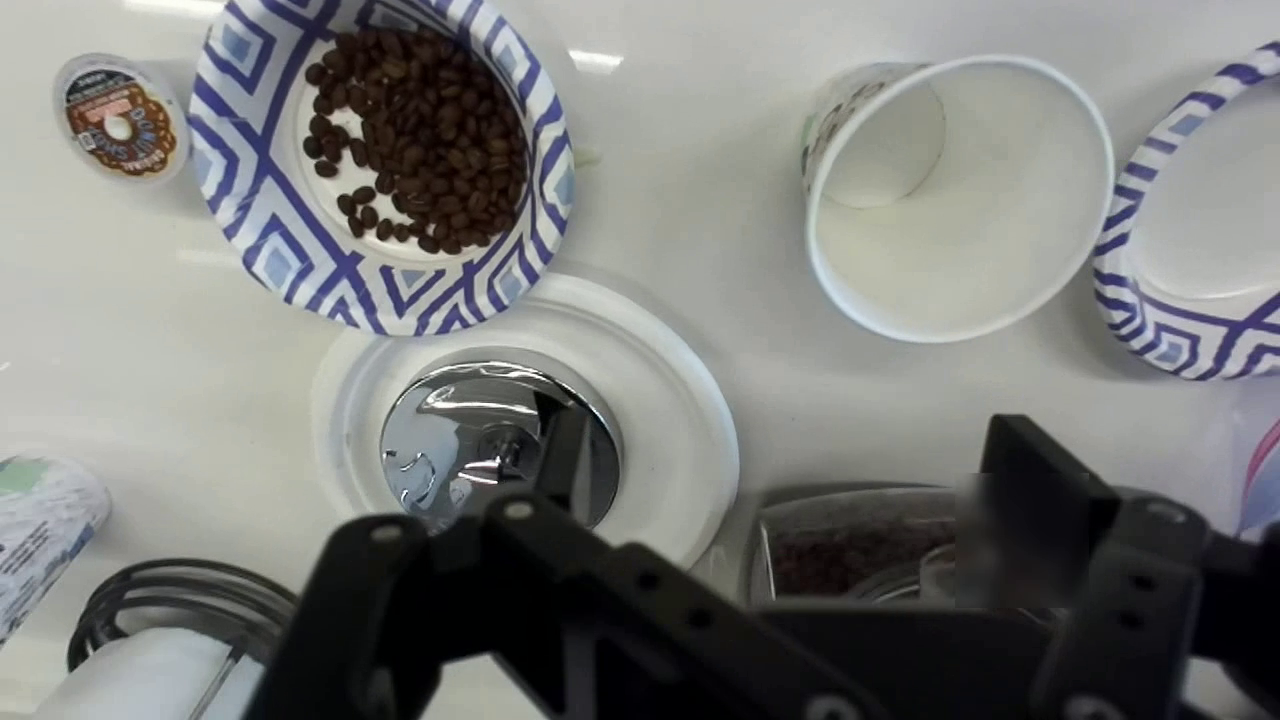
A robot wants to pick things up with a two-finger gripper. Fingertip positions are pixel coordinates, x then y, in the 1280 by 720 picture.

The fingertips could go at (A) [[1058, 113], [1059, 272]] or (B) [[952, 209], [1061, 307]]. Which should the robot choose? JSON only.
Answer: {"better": "B", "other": "slips"}

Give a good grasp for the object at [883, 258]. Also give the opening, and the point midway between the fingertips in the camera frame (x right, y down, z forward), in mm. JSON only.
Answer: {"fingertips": [[771, 167], [839, 170]], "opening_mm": 22, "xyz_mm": [52, -63, 239]}

